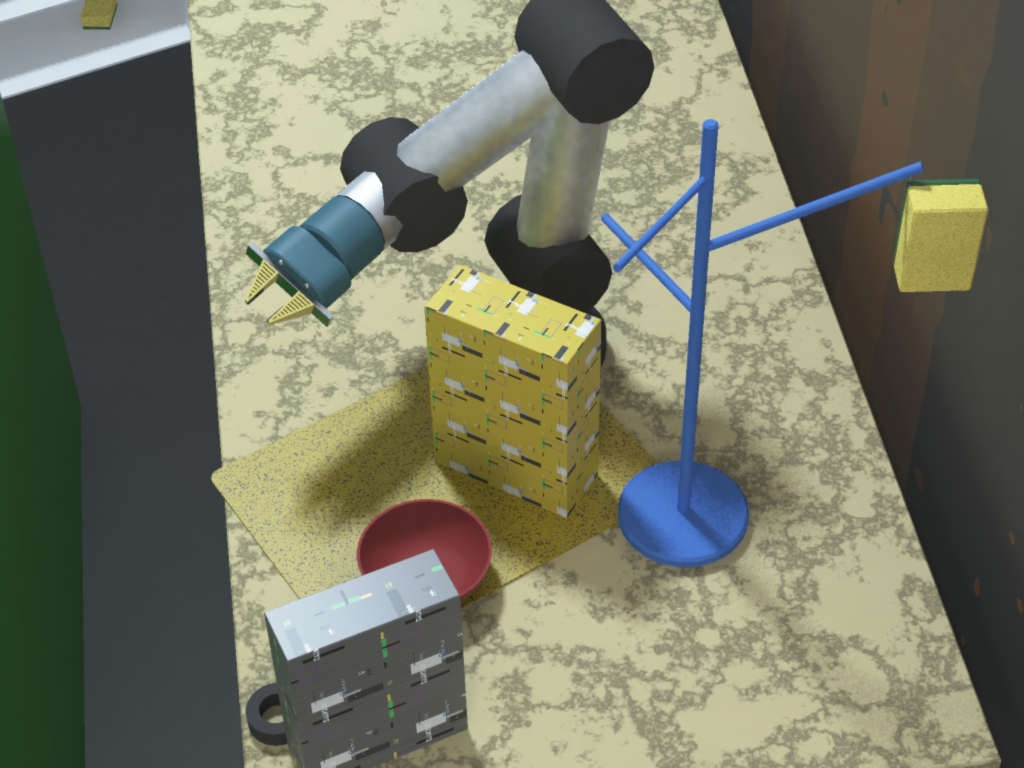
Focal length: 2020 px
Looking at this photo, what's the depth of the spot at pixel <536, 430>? 1.95m
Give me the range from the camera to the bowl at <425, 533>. 1.99m
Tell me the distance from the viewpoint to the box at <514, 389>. 1.92m
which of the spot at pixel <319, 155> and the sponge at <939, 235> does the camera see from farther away the spot at pixel <319, 155>
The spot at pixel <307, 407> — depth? 2.13m
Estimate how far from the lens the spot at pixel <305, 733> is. 1.75m
